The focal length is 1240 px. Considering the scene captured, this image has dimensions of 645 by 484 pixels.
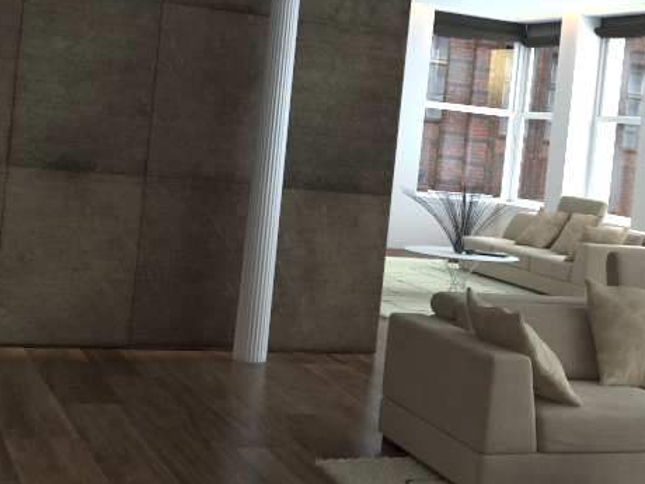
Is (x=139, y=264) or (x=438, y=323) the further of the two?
(x=139, y=264)

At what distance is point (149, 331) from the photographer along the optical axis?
737 cm

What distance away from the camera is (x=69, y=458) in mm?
5028

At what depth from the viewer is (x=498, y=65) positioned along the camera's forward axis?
15.8m

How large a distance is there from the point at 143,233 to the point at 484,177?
9202mm

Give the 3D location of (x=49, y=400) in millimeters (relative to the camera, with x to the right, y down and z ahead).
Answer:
(-1243, 720, 5950)

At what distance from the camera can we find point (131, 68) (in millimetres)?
7152

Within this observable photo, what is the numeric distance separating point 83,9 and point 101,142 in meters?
0.75

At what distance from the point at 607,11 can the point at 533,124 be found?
2409 millimetres

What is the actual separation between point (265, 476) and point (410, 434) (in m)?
0.67

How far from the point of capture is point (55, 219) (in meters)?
7.12

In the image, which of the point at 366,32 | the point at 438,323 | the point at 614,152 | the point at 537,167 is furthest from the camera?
the point at 537,167

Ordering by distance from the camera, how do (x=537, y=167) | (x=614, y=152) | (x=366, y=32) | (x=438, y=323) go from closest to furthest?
(x=438, y=323)
(x=366, y=32)
(x=614, y=152)
(x=537, y=167)

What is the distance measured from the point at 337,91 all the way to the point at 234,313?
4.81ft

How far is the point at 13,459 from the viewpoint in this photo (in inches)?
195

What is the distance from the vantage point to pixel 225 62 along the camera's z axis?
7.33 meters

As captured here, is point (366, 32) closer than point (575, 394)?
No

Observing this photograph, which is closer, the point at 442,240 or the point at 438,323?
the point at 438,323

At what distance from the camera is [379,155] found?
25.3ft

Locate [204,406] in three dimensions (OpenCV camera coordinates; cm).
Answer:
(-56, 77, 609)

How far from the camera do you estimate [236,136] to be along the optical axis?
24.3 ft

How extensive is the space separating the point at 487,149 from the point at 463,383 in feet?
36.9

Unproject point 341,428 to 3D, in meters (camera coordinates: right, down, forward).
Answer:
(0.09, 0.86, 5.85)
